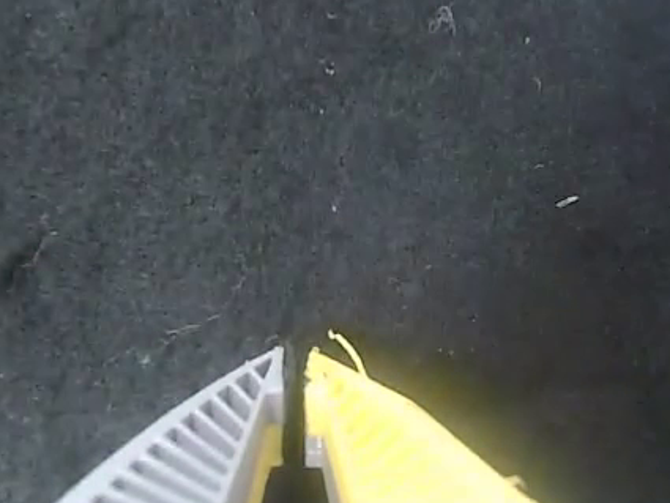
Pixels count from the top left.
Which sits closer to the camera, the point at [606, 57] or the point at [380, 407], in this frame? the point at [380, 407]
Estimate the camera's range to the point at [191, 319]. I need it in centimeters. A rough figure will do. about 13 cm
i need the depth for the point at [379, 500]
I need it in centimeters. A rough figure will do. about 9 cm
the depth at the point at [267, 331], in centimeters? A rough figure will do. about 13 cm
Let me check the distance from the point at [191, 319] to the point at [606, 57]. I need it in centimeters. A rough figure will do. about 9 cm
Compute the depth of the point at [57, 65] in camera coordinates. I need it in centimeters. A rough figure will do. about 14 cm
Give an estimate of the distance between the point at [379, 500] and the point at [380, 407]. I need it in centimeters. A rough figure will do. about 2 cm
